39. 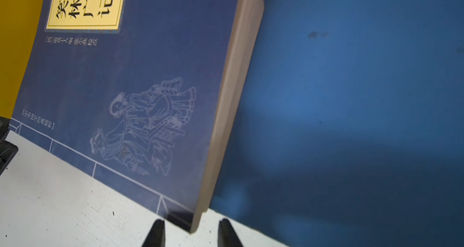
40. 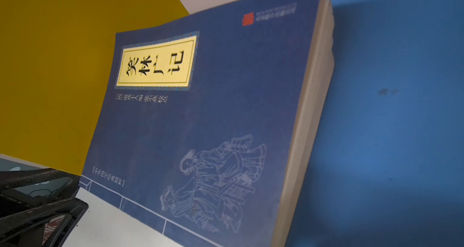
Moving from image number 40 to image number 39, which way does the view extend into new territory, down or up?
Down.
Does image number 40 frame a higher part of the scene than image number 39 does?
Yes.
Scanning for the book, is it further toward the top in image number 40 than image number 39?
No.
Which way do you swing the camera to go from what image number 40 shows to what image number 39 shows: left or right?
Right.
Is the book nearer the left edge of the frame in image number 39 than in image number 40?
Yes.
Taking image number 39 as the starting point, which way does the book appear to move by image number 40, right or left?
Right.
